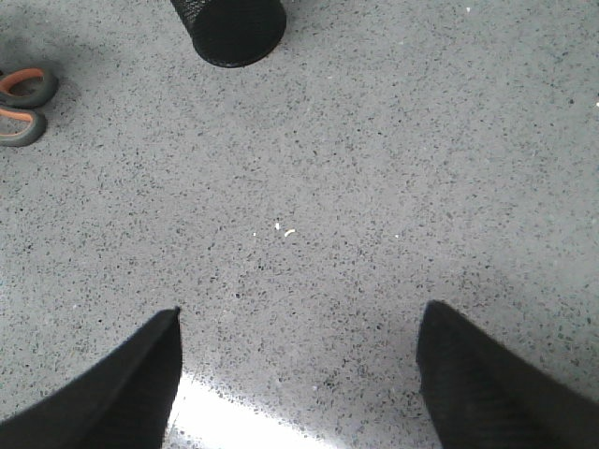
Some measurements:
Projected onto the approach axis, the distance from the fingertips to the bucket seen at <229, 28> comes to 30.0 cm.
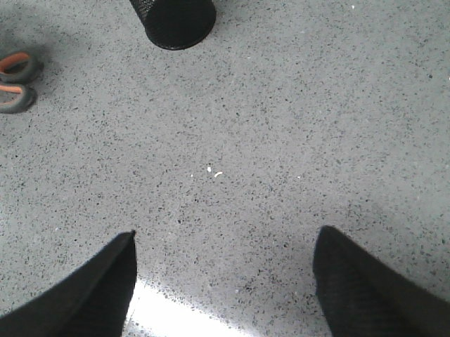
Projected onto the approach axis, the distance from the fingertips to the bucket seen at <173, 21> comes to 29.6 cm.
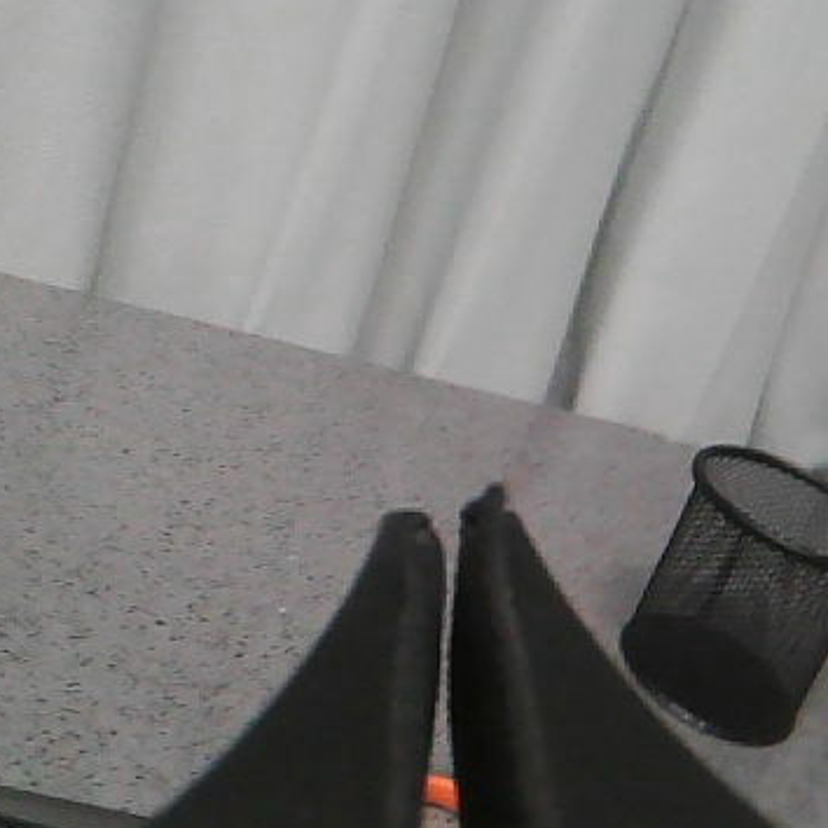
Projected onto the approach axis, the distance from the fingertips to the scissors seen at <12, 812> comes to 15.8 cm.
